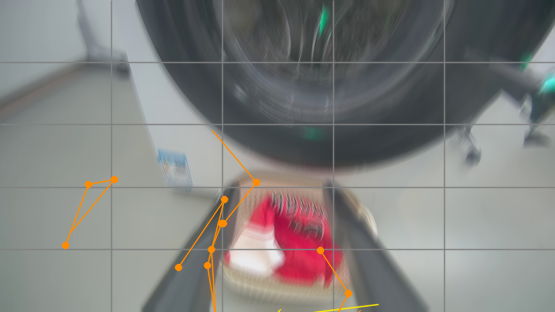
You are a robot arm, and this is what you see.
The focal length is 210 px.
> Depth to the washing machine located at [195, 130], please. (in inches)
16.3 inches.
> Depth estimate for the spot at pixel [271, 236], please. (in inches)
14.2 inches.
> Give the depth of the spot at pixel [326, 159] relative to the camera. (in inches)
14.6 inches.
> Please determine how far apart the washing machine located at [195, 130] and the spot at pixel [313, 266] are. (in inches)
12.9 inches.
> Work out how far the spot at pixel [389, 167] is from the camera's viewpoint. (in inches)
16.6 inches.
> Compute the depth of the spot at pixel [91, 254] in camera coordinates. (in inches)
16.1 inches.
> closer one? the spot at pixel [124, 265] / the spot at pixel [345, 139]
The spot at pixel [345, 139].
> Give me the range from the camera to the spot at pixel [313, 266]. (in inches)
14.6 inches.
